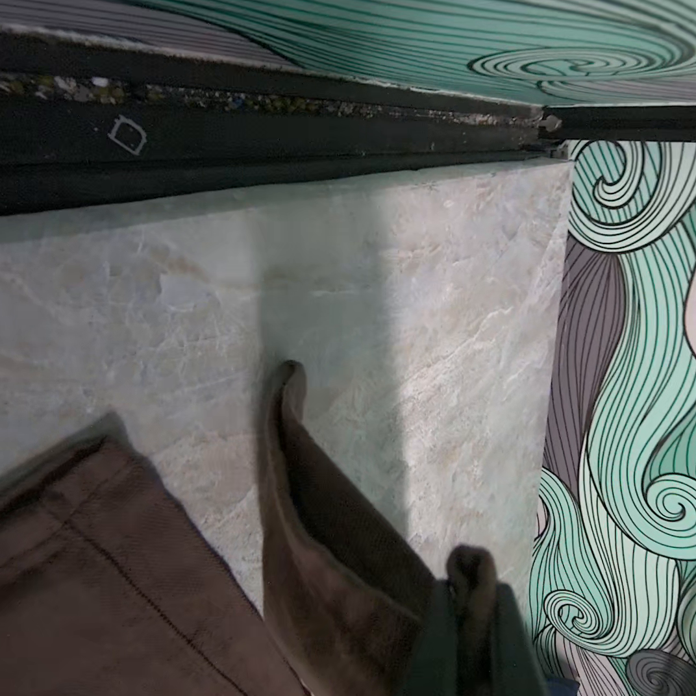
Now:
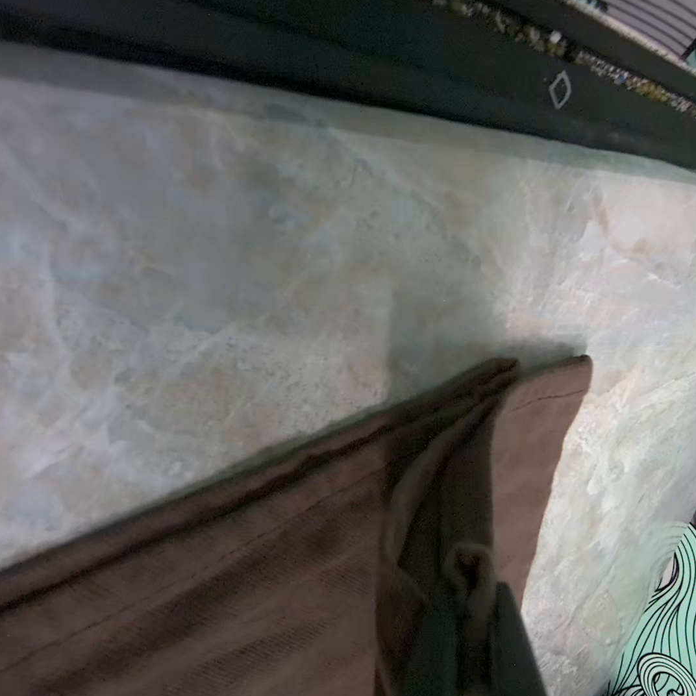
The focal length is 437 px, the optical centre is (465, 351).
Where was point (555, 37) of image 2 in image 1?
[100, 81]
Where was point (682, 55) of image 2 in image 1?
[296, 65]
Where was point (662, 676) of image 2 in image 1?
[564, 609]
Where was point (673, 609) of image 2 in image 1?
[555, 547]
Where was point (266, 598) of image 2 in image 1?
out of view
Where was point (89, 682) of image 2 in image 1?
out of view
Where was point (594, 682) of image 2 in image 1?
hidden
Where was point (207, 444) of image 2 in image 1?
out of view
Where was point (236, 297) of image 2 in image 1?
out of view
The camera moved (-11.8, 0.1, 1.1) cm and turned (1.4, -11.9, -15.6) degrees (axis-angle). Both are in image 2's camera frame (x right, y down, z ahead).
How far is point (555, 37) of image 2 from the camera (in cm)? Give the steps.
Same point in image 1: (100, 81)
Lens distortion: small, but non-square pixels can throw off triangulation
Estimated depth ~ 19.2 cm
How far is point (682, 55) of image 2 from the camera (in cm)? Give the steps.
Same point in image 1: (296, 65)
Lens distortion: small, but non-square pixels can throw off triangulation
Estimated depth ~ 23.5 cm
